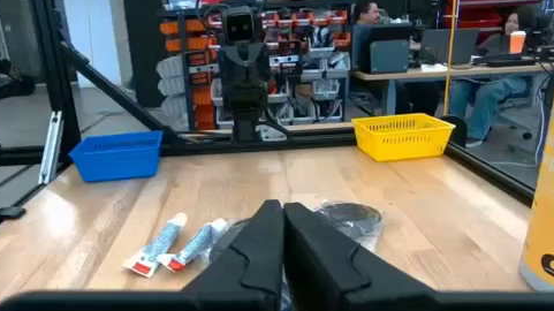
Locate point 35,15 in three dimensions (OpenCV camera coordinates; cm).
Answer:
(-44.7, -25.9, 64.7)

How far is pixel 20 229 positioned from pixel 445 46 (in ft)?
7.733

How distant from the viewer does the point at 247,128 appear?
758 mm

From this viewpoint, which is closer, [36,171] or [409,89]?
[36,171]

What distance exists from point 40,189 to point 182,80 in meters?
1.973

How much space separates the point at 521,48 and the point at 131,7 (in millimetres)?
3338

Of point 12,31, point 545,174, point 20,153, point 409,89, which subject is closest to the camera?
point 545,174

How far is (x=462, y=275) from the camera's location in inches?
15.44

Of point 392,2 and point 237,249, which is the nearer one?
point 237,249

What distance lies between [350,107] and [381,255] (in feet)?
7.116

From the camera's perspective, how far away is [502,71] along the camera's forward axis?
7.494 ft

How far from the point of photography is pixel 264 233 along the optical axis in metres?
0.082

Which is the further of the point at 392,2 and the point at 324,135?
the point at 392,2

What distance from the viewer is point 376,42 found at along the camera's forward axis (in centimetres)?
212.2

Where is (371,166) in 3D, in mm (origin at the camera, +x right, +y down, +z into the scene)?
(166, 19, 683)

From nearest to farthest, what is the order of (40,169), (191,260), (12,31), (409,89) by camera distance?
(191,260)
(40,169)
(409,89)
(12,31)

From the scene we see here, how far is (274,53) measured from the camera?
2135mm

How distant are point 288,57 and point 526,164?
6.134 ft

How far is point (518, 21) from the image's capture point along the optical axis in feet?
9.757

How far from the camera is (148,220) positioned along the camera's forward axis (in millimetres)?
507

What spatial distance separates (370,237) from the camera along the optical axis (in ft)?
1.484

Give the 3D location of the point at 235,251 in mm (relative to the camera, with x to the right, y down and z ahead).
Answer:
(-8, 19, 72)

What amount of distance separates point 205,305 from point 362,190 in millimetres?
572
